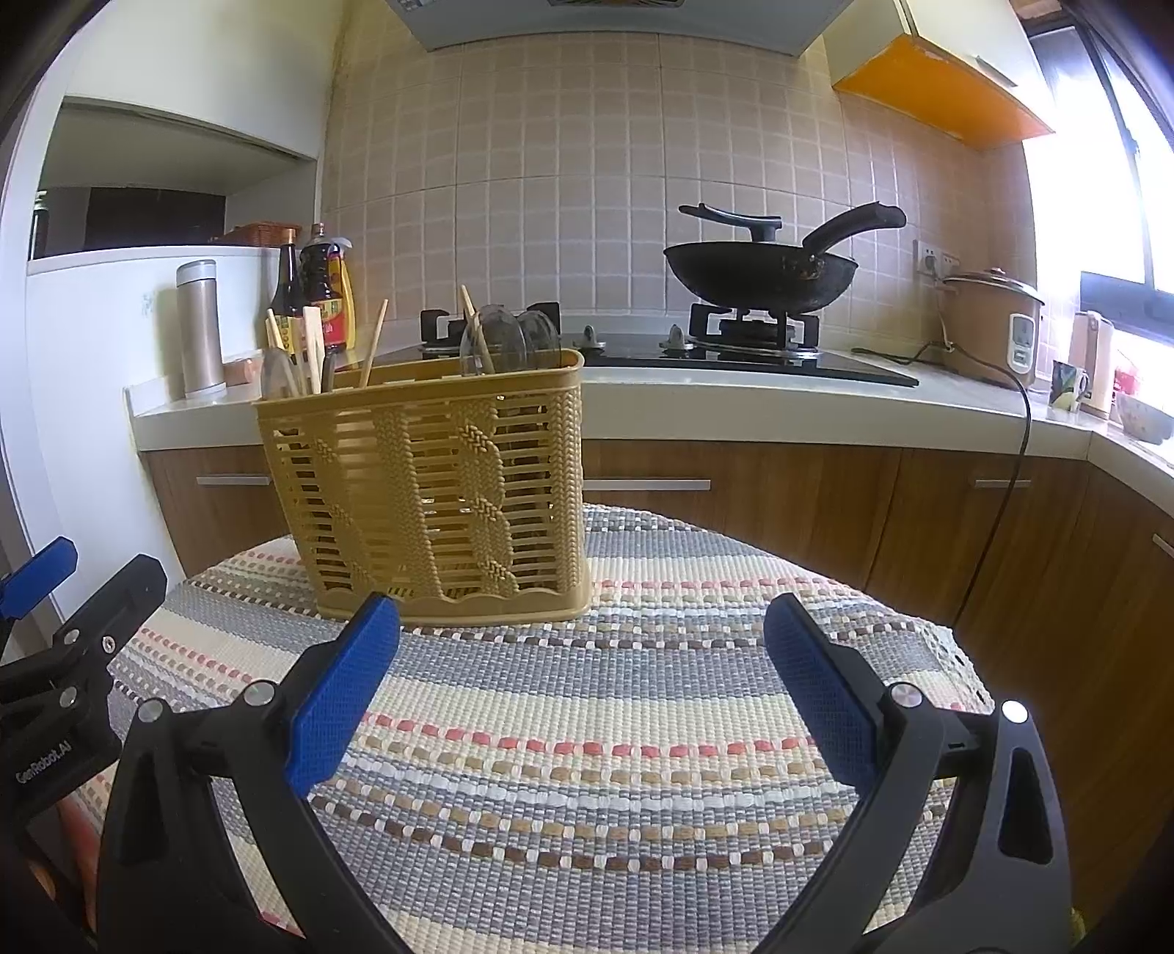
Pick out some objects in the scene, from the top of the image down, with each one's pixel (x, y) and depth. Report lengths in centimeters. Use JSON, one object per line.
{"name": "black wok", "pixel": [761, 274], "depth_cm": 52.6}
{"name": "black gas stove", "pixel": [715, 338], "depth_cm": 64.6}
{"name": "yellow plastic basket", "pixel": [435, 489], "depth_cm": 22.1}

